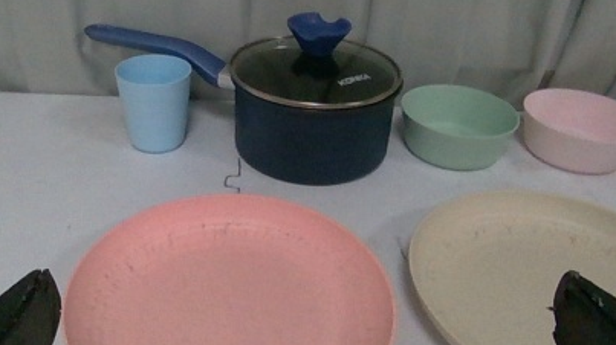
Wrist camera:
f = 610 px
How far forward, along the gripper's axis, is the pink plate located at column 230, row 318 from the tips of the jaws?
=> About 23.9 centimeters.
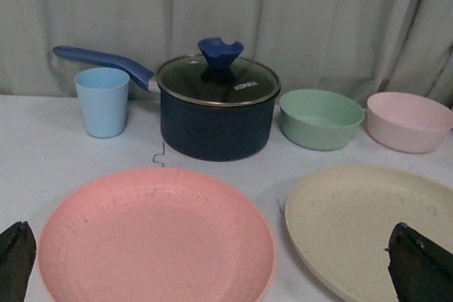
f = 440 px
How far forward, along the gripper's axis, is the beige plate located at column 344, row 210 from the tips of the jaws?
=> About 30.9 centimeters.
